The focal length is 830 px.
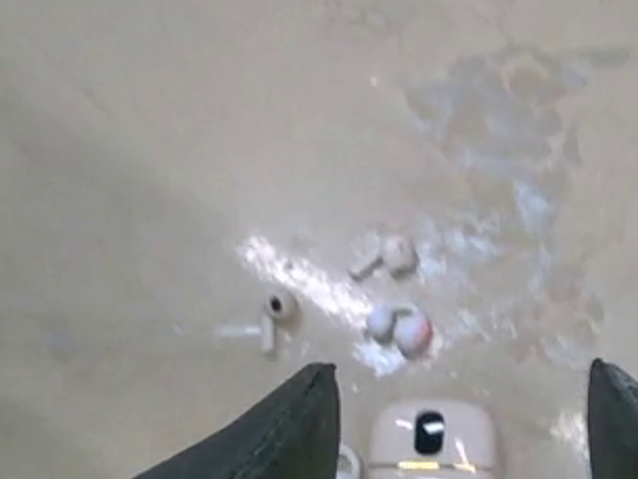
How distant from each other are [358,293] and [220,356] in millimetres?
71

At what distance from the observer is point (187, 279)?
1.368 feet

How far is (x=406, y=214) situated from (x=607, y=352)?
116mm

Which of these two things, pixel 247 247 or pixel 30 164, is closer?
pixel 247 247

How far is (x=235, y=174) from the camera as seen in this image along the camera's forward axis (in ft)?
1.421

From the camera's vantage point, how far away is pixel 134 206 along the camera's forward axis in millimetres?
442

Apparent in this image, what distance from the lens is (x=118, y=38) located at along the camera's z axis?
0.489 meters

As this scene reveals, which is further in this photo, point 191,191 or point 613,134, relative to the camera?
point 191,191

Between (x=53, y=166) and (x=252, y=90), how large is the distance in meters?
0.112

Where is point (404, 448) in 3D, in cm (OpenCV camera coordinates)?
(3.5, 8.5, 33.2)

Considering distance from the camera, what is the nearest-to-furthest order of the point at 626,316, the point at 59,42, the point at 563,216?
the point at 626,316 < the point at 563,216 < the point at 59,42

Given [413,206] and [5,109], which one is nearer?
[413,206]

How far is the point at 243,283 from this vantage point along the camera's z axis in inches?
16.05

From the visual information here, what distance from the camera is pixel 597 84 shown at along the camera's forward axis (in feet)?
1.307

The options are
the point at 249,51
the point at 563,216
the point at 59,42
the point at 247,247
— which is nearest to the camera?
the point at 563,216

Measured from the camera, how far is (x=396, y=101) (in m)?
0.425

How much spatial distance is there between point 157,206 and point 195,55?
0.090 m

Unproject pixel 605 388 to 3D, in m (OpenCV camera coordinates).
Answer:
(0.045, 0.024, 0.124)

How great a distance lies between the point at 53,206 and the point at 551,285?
259 mm

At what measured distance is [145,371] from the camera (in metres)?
0.404

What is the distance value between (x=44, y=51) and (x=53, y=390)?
0.649 feet

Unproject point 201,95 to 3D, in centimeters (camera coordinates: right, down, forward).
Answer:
(-6.0, -7.6, 45.8)

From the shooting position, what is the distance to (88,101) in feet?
1.562
